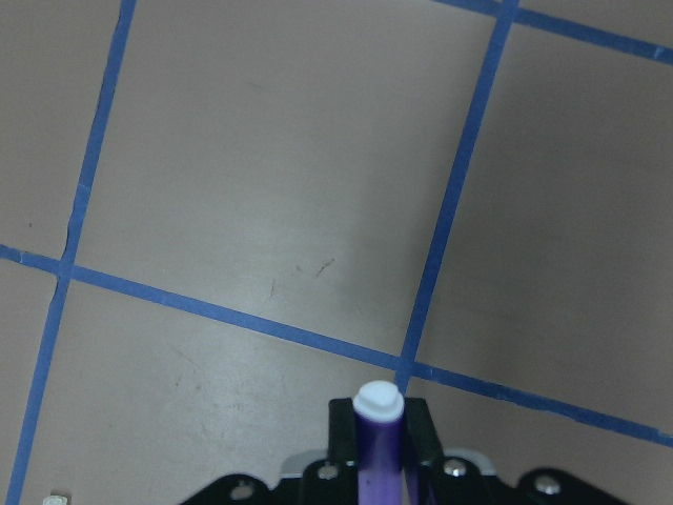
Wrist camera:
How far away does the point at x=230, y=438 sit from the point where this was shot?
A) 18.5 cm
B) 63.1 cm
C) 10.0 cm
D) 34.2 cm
D
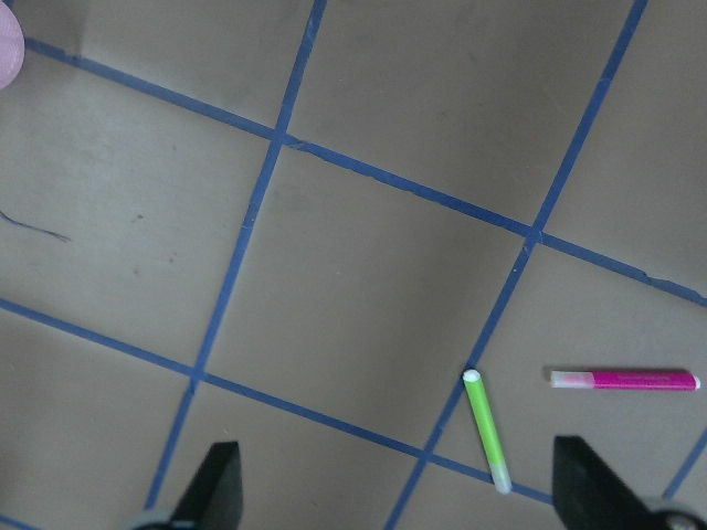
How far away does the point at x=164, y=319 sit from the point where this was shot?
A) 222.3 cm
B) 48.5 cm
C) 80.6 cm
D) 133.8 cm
B
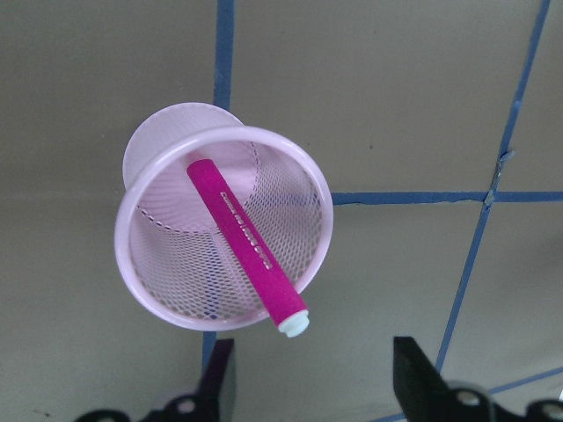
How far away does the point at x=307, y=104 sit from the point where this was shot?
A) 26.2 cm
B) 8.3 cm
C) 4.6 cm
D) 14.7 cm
A
